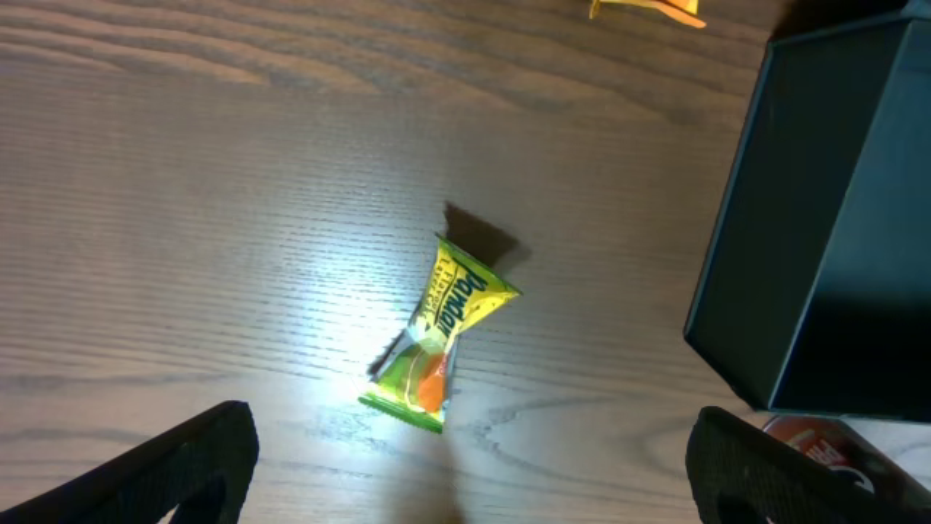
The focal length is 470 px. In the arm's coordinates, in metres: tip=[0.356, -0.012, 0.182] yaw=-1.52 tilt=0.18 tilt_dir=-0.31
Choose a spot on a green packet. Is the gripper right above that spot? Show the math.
Green packet: at (467, 291)
Where the gripper would land: (446, 226)
Offset right in the picture ~ 0.011 m
Offset up in the picture ~ -0.028 m
Picture right, in the arm's axes = (cos(yaw), sin(yaw)) = (cos(-1.52), sin(-1.52)) = (0.051, -0.999)
Picture up, in the arm's axes = (-sin(yaw), cos(yaw)) = (0.999, 0.051)
Move = offset right * picture right + offset up * picture up = 0.011 * (0.051, -0.999) + (-0.028) * (0.999, 0.051) = (-0.027, -0.012) m
Target = tip + move = (0.356, -0.012) + (-0.027, -0.012) = (0.329, -0.024) m
Length of the move = sqrt((-0.027)**2 + (-0.012)**2) = 0.030 m
Lined up (within 0.02 m)? 0.030 >= 0.02, so no
